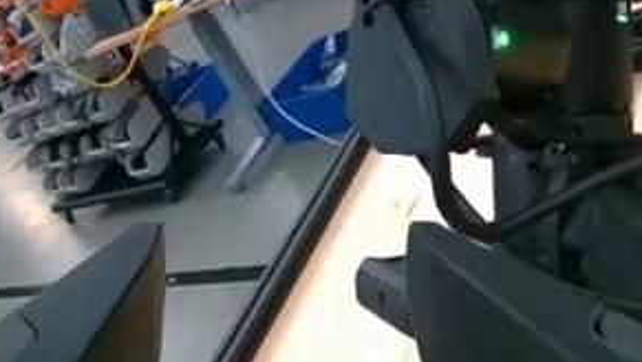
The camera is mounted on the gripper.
Operator: Depth to the spot at column 393, row 45, please. Use centimeters.
Robot: 25.5 centimeters.
Operator: How far is the spot at column 590, row 352 from where the picture was taken in centimeters?
Robot: Looks like 7.0 centimeters.
Operator: How far does the camera sit from the spot at column 292, row 279 in centimeters?
Robot: Approximately 60.2 centimeters.
Operator: Determine the additional camera distance of the spot at column 47, row 164 over the spot at column 526, row 51. Use centimeters.
Robot: 307.5 centimeters more distance.
Operator: By what amount is the spot at column 349, row 221 deeper than the spot at column 384, row 135 in centimeters?
Robot: That's about 37.3 centimeters.
